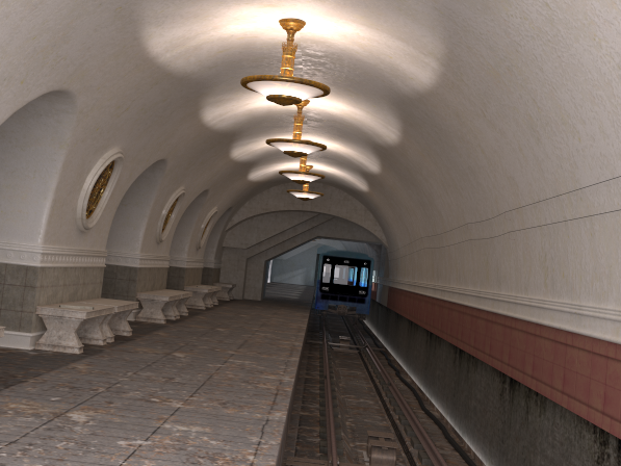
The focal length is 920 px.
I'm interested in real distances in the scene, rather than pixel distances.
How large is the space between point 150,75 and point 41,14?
346cm

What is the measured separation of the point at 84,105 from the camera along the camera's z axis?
1015 centimetres

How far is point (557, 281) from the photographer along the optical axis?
8942 mm

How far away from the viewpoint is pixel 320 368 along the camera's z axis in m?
21.0

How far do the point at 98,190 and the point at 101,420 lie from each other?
609 cm

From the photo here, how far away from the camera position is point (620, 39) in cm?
575

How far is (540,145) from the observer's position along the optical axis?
27.9ft

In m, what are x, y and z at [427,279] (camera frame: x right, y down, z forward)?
(2.45, 0.97, 19.64)

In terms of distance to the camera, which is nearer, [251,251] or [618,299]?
[618,299]

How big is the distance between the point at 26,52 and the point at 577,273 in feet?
17.1

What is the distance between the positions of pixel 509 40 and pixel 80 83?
452 centimetres

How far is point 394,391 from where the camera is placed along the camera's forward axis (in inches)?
704

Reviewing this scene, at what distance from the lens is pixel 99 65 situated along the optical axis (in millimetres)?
9512

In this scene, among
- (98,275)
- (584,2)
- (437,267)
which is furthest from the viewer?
(437,267)

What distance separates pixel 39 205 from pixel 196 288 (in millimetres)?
12140

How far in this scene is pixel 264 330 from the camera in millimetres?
17989

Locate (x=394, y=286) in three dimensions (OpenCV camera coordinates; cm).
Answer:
(248, 157, 2744)

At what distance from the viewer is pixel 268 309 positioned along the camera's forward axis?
2628cm

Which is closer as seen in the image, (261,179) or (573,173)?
(573,173)

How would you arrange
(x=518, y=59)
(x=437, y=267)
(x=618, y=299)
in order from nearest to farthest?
(x=618, y=299), (x=518, y=59), (x=437, y=267)

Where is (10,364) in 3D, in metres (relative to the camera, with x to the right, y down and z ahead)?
(-3.05, 1.34, 9.36)

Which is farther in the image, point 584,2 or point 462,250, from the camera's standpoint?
point 462,250

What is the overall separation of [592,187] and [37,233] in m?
6.45
